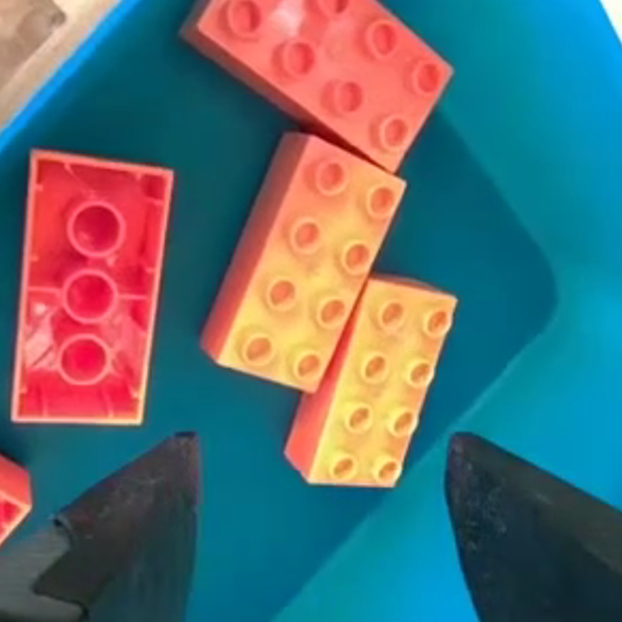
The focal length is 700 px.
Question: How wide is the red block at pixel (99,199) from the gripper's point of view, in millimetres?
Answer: It measures about 31 mm.

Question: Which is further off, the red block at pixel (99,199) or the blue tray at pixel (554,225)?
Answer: The blue tray, it's more distant.

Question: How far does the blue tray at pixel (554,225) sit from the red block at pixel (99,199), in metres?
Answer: The distance is about 0.147 m.

